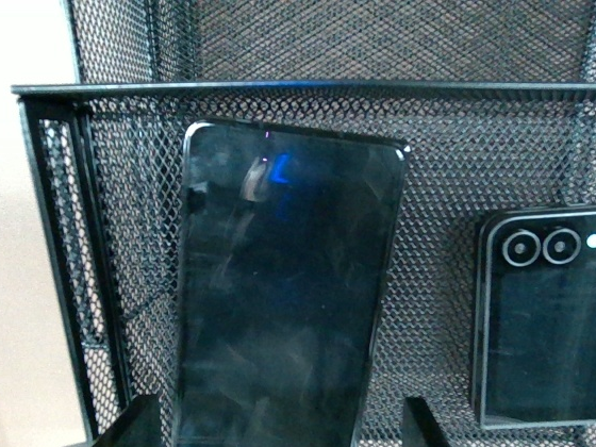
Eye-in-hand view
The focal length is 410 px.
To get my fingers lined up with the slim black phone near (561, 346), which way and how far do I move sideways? right by 0.100 meters
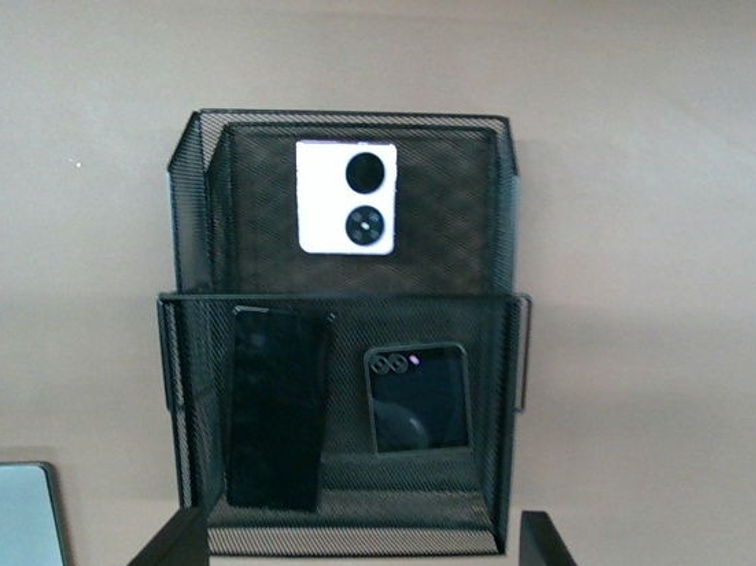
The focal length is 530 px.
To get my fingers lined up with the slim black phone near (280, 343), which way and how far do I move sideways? left by 0.075 meters
